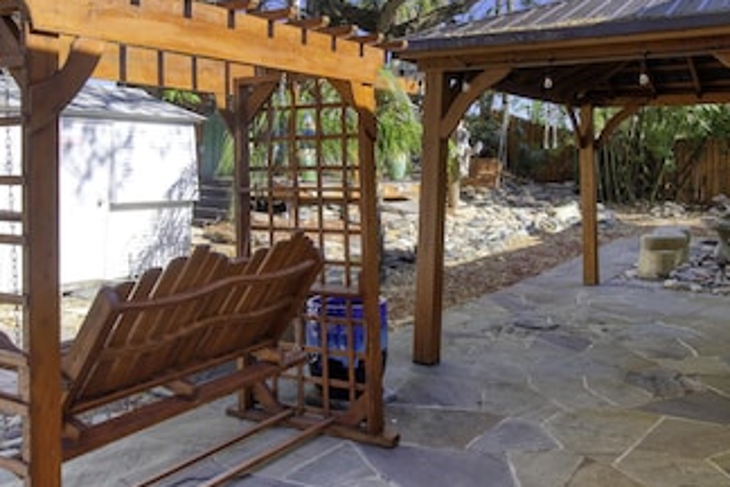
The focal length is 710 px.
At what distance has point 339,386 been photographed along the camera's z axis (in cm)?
404

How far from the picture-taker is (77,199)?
7522 millimetres

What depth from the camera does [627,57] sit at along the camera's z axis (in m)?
4.31

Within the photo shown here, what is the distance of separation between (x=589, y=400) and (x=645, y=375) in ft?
2.29

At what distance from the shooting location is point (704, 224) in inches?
492

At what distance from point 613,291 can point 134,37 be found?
20.2ft

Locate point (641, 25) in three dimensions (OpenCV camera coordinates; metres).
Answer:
(1.61, -1.26, 3.95)

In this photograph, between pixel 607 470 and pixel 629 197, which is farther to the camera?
pixel 629 197

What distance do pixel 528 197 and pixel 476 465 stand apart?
1299 centimetres

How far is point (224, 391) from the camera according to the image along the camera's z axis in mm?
3075

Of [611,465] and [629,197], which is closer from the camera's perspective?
[611,465]

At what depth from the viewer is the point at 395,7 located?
12789mm

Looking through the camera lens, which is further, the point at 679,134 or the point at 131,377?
the point at 679,134

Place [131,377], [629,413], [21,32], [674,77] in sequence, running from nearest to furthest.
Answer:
[21,32] → [131,377] → [629,413] → [674,77]

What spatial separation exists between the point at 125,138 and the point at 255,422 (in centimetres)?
486

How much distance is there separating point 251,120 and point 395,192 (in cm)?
836

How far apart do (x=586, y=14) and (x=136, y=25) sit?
10.6ft

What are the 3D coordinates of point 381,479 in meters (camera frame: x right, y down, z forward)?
(0.09, 1.05, 3.37)

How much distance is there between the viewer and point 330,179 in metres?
11.4

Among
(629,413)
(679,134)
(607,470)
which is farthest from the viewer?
(679,134)

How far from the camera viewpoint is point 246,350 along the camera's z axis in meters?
3.33

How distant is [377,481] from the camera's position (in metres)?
3.35

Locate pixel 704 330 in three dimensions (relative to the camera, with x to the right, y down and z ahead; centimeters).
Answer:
(282, 71, 588)
